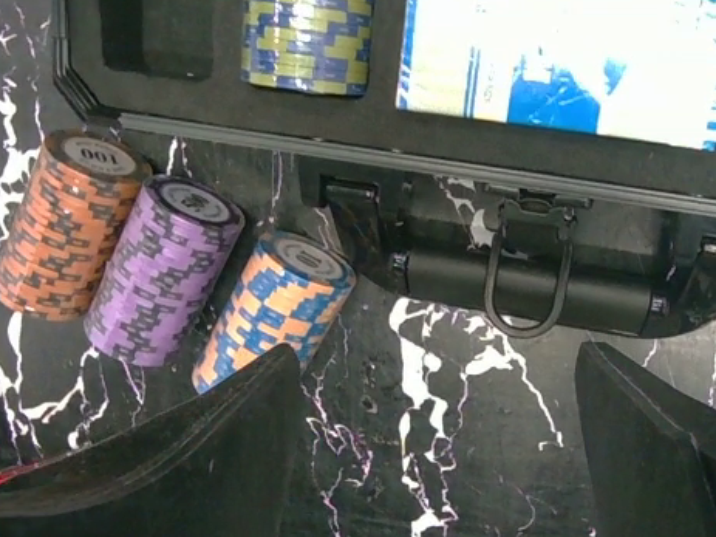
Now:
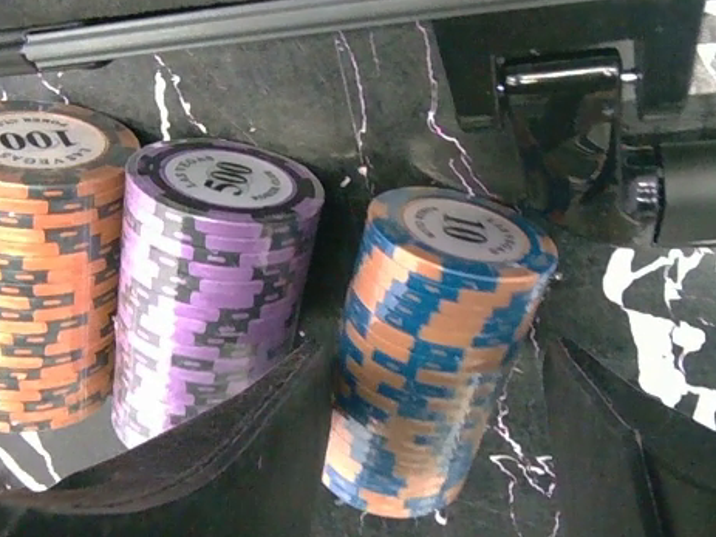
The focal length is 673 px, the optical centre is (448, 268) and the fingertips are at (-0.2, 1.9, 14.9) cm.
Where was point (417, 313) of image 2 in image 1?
[265, 290]
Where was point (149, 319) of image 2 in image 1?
[128, 263]
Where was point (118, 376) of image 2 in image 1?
[98, 295]
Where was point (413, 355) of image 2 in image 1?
[258, 312]
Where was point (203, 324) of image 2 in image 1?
[157, 272]
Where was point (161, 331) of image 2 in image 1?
[133, 271]
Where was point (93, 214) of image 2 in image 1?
[117, 202]
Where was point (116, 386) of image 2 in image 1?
[95, 301]
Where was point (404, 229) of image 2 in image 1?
[274, 248]
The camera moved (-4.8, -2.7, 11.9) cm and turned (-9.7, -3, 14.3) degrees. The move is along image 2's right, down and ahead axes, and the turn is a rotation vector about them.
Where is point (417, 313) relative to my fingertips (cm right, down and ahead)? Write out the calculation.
Match in image 1: (265, 290)
Lens distortion: small
With the camera's turn undone = (265, 290) rotated by (9.7, 3, -14.3) degrees = (298, 217)
Disparity in x = 298 − 417 = -119 px
Pixels from centre = 298 − 448 = -150 px
Depth = (focal length × move right − pixels from centre × move ahead) ÷ disparity = (673 × (-4.8) − (-150) × 11.9) ÷ (-119) = (-3230.4 − (-1785)) ÷ (-119) = -1445.4 ÷ (-119) = 12.1 cm
Right of the camera = (x − centre x) × depth ÷ focal length = (417 − 448) × 12.1 ÷ 673 = -0.6 cm
Down from the camera = (y − centre y) × depth ÷ focal length = (313 − 268) × 12.1 ÷ 673 = 0.8 cm
From the fingertips = (right, down, depth) − fingertips = (-0.6, 0.8, 12.1) − (-0.2, 1.9, 14.9) = (-0.4, -1.1, -2.8) cm
If I closed now, would that point be between the fingertips? no
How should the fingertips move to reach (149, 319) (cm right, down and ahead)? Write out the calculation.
Match in image 1: (128, 263)
Lens distortion: small
With the camera's turn undone = (128, 263) rotated by (9.7, 3, -14.3) degrees = (163, 225)
Disparity in y = 225 − 319 = -94 px
Pixels from centre = 225 − 268 = -43 px
Depth = (focal length × move down − pixels from centre × move ahead) ÷ disparity = (673 × (-2.7) − (-43) × 11.9) ÷ (-94) = (-1817.1 − (-511.7)) ÷ (-94) = -1305.4 ÷ (-94) = 13.9 cm
Right of the camera = (x − centre x) × depth ÷ focal length = (149 − 448) × 13.9 ÷ 673 = -6.2 cm
Down from the camera = (y − centre y) × depth ÷ focal length = (319 − 268) × 13.9 ÷ 673 = 1.1 cm
From the fingertips = (right, down, depth) − fingertips = (-6.2, 1.1, 13.9) − (-0.2, 1.9, 14.9) = (-6.0, -0.8, -1.0) cm
If I closed now, would that point be between the fingertips? no
